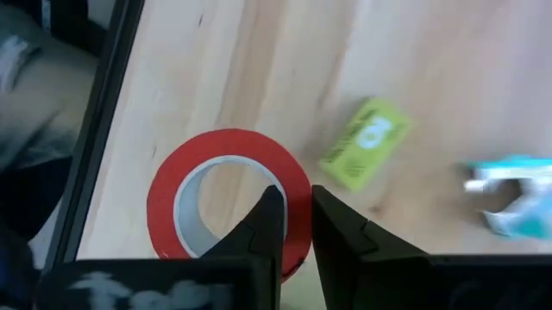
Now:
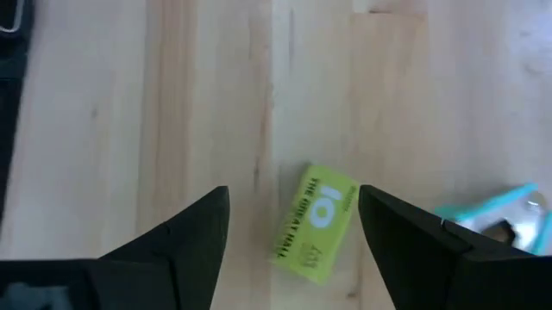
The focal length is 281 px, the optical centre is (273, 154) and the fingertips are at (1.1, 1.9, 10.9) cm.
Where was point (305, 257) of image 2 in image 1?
[348, 167]
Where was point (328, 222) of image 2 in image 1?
[375, 145]
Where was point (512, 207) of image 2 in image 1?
[529, 172]
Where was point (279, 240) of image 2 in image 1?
[329, 151]
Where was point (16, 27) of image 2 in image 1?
out of view
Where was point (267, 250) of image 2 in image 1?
[318, 157]
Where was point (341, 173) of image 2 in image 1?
[395, 109]
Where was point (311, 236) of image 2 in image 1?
[357, 153]
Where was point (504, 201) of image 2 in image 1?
[524, 165]
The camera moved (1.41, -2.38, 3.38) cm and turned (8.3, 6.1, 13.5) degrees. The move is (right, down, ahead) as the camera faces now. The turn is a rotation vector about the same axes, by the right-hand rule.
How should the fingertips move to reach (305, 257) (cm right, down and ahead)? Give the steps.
Same point in image 1: (348, 167)
Lens distortion: small
With the camera's turn undone = (348, 167) rotated by (-8.3, -6.1, -13.5) degrees = (323, 193)
Parallax in y = 193 - 257 = -64 px
Pixels from centre = 193 - 154 = 39 px
Depth = (focal length * move down - pixels from centre * move ahead) / parallax = (281 * (-2.38) - 39 * 3.38) / (-64) = (-668.78 - 131.82) / (-64) = -800.6 / (-64) = 12.5 cm
Right of the camera = (x - centre x) * depth / focal length = (305 - 273) * 12.5 / 281 = 1.4 cm
Down from the camera = (y - centre y) * depth / focal length = (257 - 154) * 12.5 / 281 = 4.6 cm
Offset = (right, down, depth) - fingertips = (1.4, 4.6, 12.5) - (1.1, 1.9, 10.9) = (0.3, 2.7, 1.6) cm
Between the fingers? no
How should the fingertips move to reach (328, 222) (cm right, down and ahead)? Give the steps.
Same point in image 1: (375, 145)
Lens distortion: small
With the camera's turn undone = (375, 145) rotated by (-8.3, -6.1, -13.5) degrees = (342, 166)
Parallax in y = 166 - 222 = -56 px
Pixels from centre = 166 - 154 = 12 px
Depth = (focal length * move down - pixels from centre * move ahead) / parallax = (281 * (-2.38) - 12 * 3.38) / (-56) = (-668.78 - 40.56) / (-56) = -709.34 / (-56) = 12.7 cm
Right of the camera = (x - centre x) * depth / focal length = (328 - 273) * 12.7 / 281 = 2.5 cm
Down from the camera = (y - centre y) * depth / focal length = (222 - 154) * 12.7 / 281 = 3.1 cm
Offset = (right, down, depth) - fingertips = (2.5, 3.1, 12.7) - (1.1, 1.9, 10.9) = (1.4, 1.2, 1.8) cm
Between the fingers? maybe
